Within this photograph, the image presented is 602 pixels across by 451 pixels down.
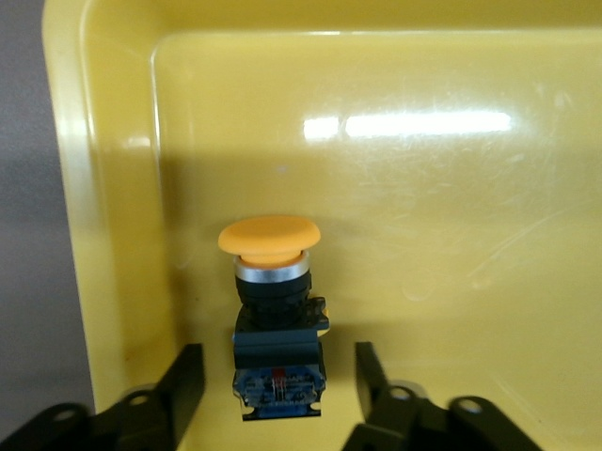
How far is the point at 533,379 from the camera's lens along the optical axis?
0.175 meters

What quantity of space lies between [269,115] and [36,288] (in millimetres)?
131

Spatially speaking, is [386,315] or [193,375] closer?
[193,375]

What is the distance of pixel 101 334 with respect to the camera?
138mm

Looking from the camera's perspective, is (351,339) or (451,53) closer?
(451,53)

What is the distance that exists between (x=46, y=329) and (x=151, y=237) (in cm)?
7.2

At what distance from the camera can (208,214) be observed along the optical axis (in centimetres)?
15.8

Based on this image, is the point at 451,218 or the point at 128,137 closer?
the point at 128,137

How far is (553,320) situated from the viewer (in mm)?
170

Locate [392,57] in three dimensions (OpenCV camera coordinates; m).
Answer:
(0.036, -0.069, 0.146)

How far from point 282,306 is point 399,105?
0.310ft

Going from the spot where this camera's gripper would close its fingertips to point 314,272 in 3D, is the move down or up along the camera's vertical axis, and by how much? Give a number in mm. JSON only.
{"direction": "up", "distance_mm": 40}

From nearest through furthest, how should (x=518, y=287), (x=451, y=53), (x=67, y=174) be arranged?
(x=67, y=174) → (x=451, y=53) → (x=518, y=287)

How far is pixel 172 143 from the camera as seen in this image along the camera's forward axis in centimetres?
15.2

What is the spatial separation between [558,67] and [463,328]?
11.9cm

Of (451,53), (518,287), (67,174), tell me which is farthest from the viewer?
(518,287)

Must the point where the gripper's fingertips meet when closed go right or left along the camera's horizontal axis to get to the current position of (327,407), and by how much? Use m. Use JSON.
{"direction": "right", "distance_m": 0.023}

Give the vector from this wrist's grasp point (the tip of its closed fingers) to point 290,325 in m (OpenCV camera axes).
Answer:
(0.006, -0.021, -0.023)

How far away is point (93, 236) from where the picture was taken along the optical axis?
13.1 centimetres

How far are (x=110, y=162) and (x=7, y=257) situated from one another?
0.257ft

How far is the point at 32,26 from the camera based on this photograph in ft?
0.471

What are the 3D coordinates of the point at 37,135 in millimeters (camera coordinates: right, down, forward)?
(-112, -38, 151)

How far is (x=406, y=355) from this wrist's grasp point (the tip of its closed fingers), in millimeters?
60

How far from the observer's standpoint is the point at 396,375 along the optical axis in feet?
0.570

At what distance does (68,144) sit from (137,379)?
0.095 meters

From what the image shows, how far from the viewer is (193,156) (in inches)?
6.02

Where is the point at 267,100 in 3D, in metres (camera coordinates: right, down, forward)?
(-0.015, -0.052, 0.149)
